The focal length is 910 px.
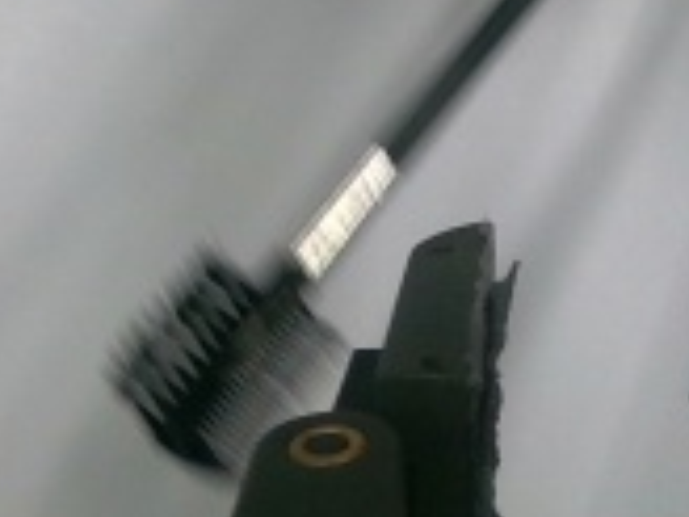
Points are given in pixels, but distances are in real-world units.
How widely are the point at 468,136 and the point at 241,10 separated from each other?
5.8 cm

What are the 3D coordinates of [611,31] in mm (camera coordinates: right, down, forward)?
(61, -52, 200)

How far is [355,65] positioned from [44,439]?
9.8cm

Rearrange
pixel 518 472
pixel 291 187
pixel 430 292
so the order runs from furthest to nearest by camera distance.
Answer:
pixel 291 187 → pixel 518 472 → pixel 430 292

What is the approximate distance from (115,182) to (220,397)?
5.4 centimetres

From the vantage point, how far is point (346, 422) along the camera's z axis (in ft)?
0.249

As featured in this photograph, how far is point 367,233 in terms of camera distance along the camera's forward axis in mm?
191

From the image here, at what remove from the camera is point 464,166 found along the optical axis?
7.62 inches

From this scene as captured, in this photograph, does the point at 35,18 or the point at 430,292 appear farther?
the point at 35,18

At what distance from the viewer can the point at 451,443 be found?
0.252 ft

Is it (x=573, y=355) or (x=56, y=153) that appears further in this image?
(x=56, y=153)

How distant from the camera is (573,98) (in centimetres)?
19.6

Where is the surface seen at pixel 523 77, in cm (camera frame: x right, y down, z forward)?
(4.0, -4.0, 19.9)

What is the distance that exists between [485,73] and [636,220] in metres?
0.047

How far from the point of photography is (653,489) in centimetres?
17.1

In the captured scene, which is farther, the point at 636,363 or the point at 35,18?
the point at 35,18

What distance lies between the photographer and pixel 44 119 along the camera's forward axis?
205 millimetres

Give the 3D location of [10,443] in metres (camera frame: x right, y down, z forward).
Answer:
(-0.061, 0.035, 0.185)

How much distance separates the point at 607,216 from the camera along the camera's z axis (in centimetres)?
18.8

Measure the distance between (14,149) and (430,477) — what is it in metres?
0.151

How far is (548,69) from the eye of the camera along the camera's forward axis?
0.199 metres

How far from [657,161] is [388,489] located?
0.144 meters

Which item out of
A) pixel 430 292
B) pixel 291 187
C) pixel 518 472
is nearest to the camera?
pixel 430 292
